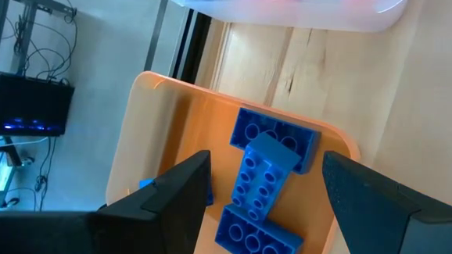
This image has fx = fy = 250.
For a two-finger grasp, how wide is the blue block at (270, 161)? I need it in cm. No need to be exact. 3 centimetres
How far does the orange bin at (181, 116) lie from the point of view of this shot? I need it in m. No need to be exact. 0.26 metres
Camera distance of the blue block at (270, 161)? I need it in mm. 159 millimetres
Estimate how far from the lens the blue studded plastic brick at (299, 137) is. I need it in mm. 182 millimetres
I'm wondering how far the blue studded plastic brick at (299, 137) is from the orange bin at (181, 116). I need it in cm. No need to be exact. 13 centimetres
